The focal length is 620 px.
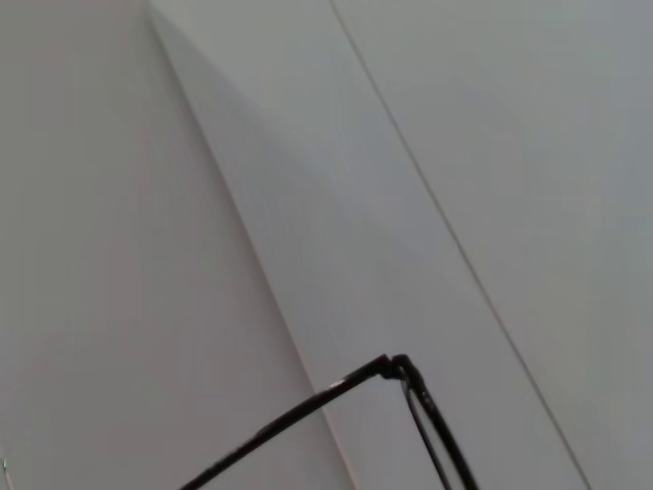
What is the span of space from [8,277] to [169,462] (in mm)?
244

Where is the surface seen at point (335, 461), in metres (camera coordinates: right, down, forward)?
(0.002, 0.233, 0.672)

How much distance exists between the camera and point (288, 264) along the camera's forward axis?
2.187ft

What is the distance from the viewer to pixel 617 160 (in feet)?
1.294

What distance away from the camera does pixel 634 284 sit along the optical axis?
0.402m

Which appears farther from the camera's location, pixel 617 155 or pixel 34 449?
pixel 34 449

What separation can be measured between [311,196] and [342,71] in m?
0.127

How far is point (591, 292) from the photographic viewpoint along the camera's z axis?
422mm

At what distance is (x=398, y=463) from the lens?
60.8 cm

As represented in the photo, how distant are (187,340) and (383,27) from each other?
14.68 inches

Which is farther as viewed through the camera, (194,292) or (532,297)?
(194,292)

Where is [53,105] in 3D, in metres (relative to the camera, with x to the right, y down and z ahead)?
(-0.308, -0.155, 0.687)

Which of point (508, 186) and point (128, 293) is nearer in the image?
point (508, 186)

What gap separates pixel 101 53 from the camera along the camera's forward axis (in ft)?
2.375

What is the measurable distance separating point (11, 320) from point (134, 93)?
28.6 centimetres

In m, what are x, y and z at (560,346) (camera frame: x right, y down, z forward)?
(0.162, 0.071, 0.445)

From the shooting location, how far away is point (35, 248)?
0.637m

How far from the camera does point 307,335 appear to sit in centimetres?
66.9

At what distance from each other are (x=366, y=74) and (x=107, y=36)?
0.373 metres

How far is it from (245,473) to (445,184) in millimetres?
364

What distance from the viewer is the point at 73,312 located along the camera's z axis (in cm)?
62.9
